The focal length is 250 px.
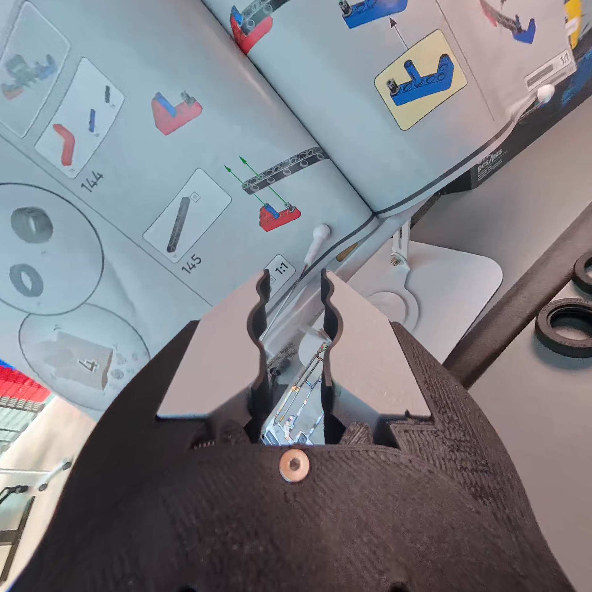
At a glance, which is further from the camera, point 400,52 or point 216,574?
point 400,52

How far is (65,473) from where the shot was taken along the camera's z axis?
7.016ft

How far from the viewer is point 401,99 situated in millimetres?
123

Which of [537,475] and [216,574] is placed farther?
[537,475]

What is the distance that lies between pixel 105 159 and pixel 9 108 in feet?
0.15

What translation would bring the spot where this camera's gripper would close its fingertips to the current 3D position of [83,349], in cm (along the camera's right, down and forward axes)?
(-13.8, 4.9, 0.9)

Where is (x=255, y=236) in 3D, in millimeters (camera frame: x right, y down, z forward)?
(-24, -36, 150)

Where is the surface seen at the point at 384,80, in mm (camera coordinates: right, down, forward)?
(43, -105, 120)

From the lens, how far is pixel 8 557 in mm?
1944

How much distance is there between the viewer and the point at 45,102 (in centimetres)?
12.2

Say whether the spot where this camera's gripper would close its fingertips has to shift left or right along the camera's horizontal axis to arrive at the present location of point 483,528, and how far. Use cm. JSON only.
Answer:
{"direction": "right", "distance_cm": 3.2}

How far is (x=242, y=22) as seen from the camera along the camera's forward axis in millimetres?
120

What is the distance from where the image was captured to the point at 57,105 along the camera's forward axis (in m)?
0.12

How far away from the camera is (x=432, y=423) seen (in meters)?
0.06

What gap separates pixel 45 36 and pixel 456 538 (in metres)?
0.23

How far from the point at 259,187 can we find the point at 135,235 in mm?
77

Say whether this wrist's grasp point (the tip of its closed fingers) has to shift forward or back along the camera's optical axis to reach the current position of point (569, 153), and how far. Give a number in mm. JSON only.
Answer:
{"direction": "forward", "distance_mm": 127}

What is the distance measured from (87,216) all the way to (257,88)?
0.12 meters

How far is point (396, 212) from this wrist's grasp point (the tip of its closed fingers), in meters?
0.07

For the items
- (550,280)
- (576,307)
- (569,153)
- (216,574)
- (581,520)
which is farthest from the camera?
(569,153)

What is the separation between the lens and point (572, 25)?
0.19m

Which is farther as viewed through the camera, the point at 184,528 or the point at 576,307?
the point at 576,307

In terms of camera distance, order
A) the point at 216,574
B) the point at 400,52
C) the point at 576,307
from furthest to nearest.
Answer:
1. the point at 576,307
2. the point at 400,52
3. the point at 216,574

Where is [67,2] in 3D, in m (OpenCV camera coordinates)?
(-0.102, -0.131, 0.111)

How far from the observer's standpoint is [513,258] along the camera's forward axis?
25.8cm

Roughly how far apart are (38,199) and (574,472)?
371 millimetres

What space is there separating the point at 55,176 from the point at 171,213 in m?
0.06
